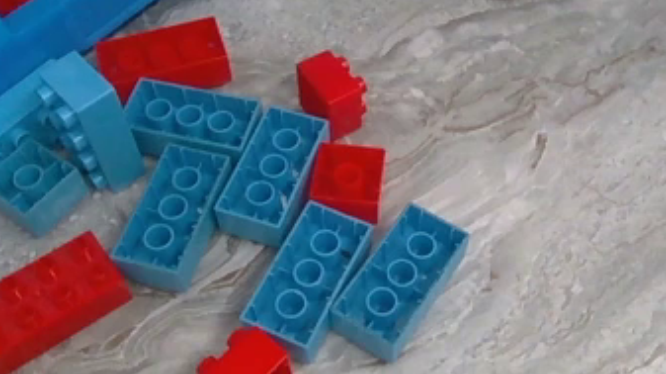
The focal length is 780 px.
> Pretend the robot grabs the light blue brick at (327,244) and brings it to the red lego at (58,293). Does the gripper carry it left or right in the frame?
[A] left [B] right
A
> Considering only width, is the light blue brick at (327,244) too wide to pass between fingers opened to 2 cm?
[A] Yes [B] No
A
